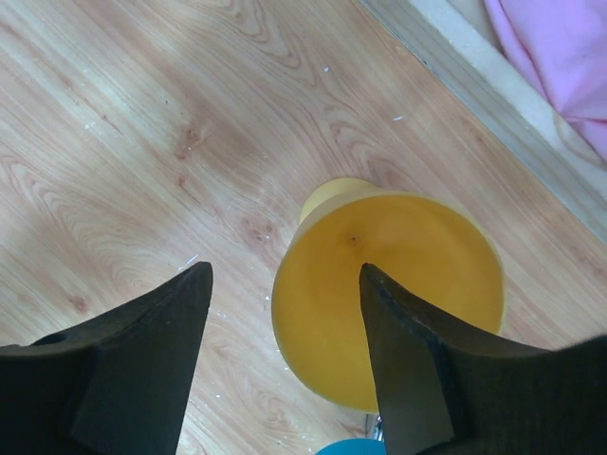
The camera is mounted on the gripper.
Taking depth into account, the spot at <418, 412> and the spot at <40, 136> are 33.3 cm apart.
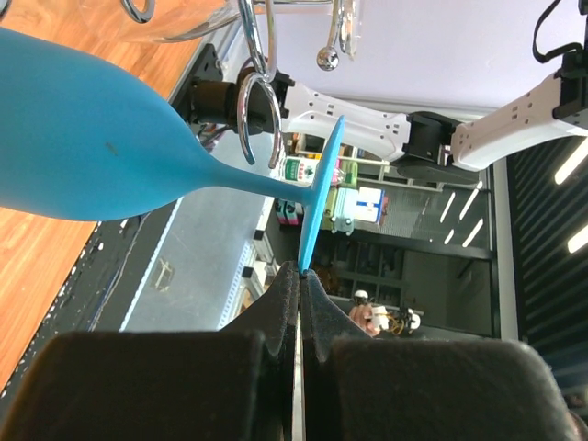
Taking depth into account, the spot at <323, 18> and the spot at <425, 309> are 425.0 cm apart.
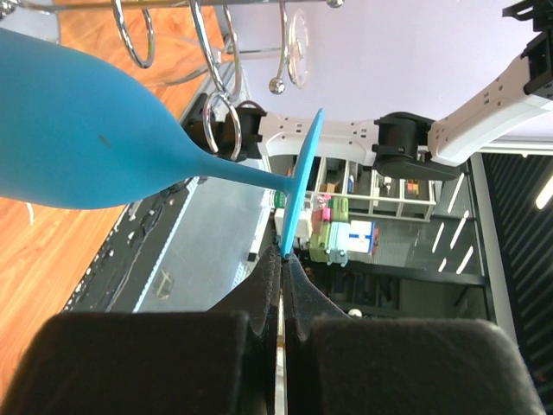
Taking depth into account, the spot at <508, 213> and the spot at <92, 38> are 471.3 cm apart.
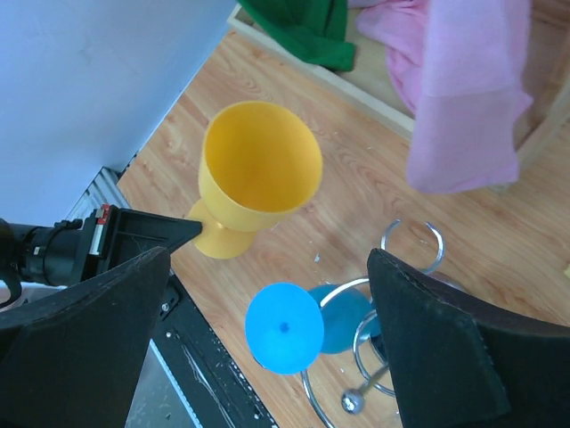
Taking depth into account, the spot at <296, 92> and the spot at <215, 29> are 30.9 cm apart.
